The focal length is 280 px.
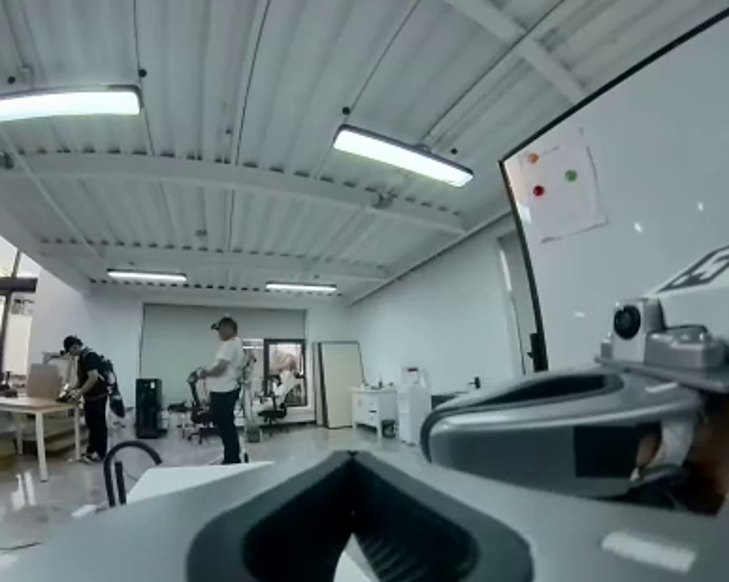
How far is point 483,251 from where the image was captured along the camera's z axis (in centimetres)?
350.2

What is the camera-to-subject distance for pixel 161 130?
1726 mm

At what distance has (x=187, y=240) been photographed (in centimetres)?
332.4

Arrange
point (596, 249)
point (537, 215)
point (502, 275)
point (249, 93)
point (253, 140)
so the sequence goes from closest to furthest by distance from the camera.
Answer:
point (596, 249), point (537, 215), point (249, 93), point (253, 140), point (502, 275)

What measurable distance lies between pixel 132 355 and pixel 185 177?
3.77 meters

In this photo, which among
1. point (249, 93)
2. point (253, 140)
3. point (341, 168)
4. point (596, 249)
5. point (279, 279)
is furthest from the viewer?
point (279, 279)

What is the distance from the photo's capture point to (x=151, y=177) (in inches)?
74.76

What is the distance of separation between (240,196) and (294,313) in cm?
262.8

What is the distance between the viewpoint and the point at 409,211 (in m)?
3.02

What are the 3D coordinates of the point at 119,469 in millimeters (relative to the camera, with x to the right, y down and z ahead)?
(-863, 609, 682)

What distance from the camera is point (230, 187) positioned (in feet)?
7.23

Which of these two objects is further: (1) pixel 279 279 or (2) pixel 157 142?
(1) pixel 279 279

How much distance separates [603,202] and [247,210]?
306.3 centimetres

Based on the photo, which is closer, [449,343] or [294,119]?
[294,119]

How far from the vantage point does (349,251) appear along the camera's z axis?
13.584ft

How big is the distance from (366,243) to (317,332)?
1800 mm

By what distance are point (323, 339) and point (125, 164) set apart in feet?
12.23

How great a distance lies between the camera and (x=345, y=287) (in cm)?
488.3

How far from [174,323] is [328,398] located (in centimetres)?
302.8

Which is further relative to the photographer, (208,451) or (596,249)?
(208,451)

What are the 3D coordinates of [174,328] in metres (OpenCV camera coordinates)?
(-3.277, 0.594, 4.297)

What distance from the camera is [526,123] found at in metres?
1.99

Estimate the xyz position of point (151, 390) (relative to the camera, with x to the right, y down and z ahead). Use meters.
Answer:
(-3.615, 1.627, 3.920)
